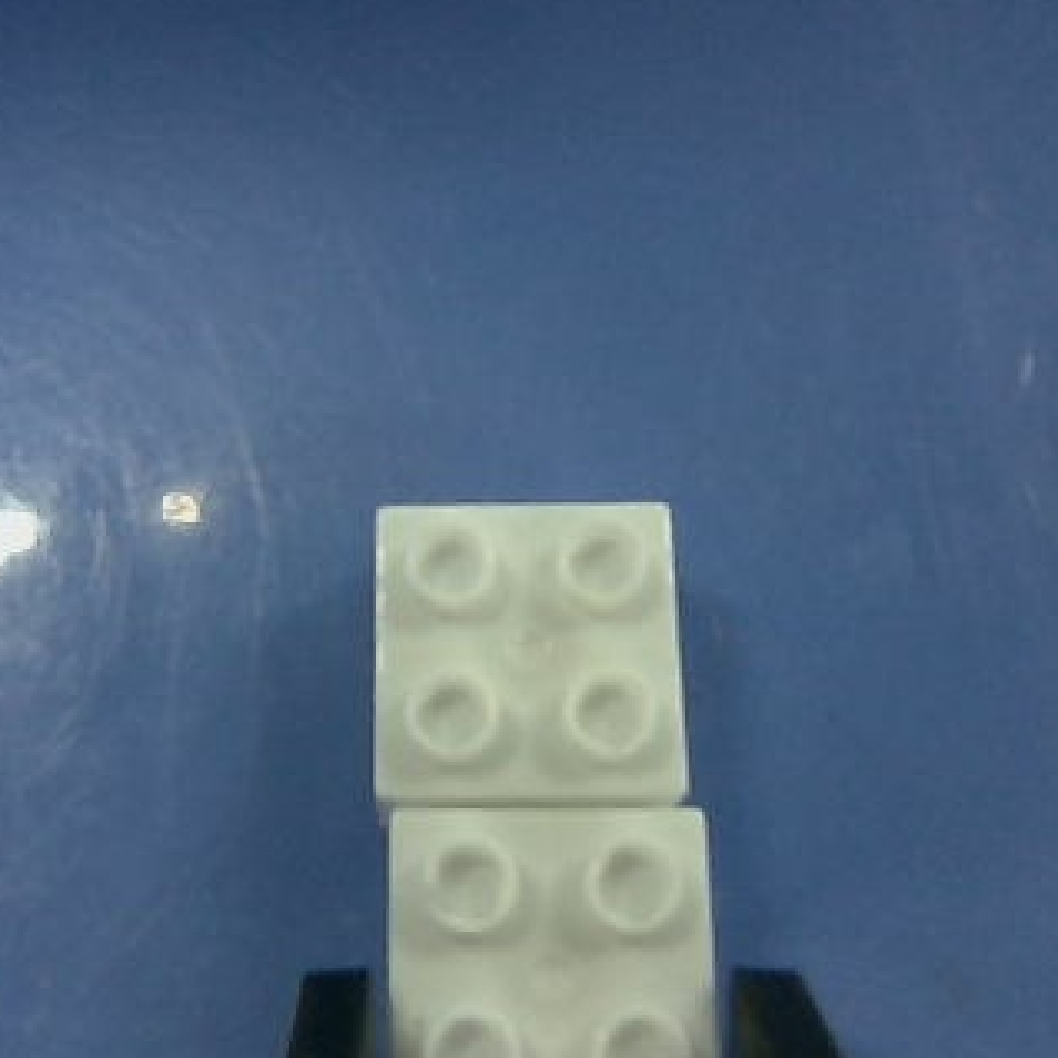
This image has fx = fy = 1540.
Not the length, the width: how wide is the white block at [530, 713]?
3.2 cm
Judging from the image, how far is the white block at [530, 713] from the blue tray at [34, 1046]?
6.6 cm
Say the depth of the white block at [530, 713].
16.2 cm
